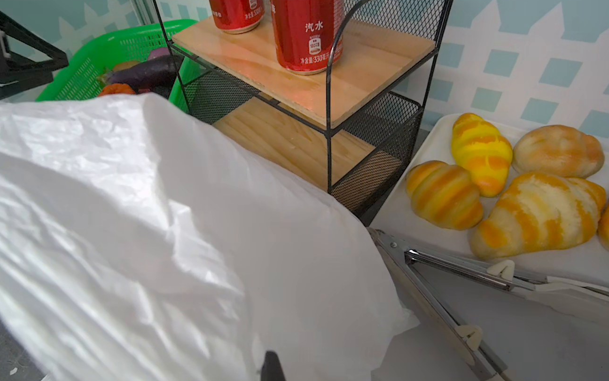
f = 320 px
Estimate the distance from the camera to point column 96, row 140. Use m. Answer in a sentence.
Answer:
The camera sees point column 96, row 140 at a depth of 0.074 metres.
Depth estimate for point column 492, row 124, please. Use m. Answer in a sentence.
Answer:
The scene depth at point column 492, row 124 is 0.486 metres.
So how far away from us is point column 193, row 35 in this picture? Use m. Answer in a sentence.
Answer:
In camera coordinates, point column 193, row 35 has a depth of 0.400 metres.
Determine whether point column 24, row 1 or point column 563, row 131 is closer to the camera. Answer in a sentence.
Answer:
Of point column 24, row 1 and point column 563, row 131, the camera is closer to point column 563, row 131.
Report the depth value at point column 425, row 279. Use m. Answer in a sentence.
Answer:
The depth of point column 425, row 279 is 0.334 metres.
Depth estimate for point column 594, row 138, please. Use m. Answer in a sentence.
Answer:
The distance between the lens and point column 594, row 138 is 0.405 metres.
